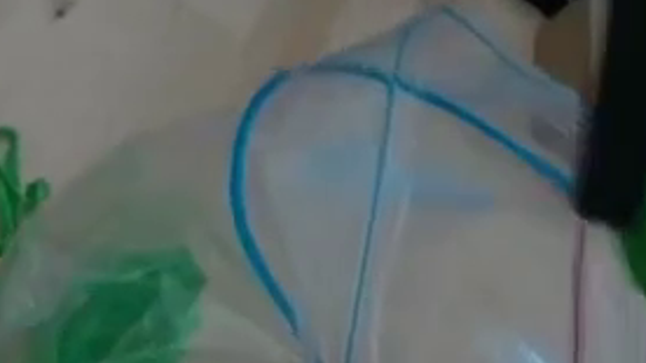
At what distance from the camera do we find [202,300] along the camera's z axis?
35.9cm

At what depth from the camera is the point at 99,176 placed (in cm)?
35.5

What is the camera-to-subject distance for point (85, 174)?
1.154ft

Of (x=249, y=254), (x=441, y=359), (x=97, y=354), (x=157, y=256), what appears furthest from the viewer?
(x=441, y=359)

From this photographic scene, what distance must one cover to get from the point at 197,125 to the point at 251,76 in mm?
51

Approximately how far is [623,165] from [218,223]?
0.29m

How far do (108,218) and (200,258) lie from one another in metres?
0.05

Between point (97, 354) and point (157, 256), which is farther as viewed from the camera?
point (157, 256)

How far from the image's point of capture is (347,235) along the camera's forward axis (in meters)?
0.42

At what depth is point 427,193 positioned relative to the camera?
47.1 centimetres

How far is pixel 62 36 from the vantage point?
0.38m

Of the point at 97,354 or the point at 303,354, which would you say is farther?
the point at 303,354

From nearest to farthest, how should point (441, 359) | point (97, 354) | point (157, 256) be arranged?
point (97, 354) → point (157, 256) → point (441, 359)

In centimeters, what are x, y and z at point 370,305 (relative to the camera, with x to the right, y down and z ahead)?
(2.5, 6.9, 41.6)

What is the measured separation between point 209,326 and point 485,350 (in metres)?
0.18

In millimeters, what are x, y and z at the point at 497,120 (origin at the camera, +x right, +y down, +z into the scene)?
(115, -39, 533)

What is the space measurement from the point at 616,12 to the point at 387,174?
1.153 feet

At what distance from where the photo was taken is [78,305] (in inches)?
12.67

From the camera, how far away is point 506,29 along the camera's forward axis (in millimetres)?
576

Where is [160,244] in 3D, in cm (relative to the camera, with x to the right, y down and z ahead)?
(-7.9, 3.1, 35.8)

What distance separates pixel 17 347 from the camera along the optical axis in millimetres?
298

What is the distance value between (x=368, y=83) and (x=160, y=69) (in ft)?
0.45
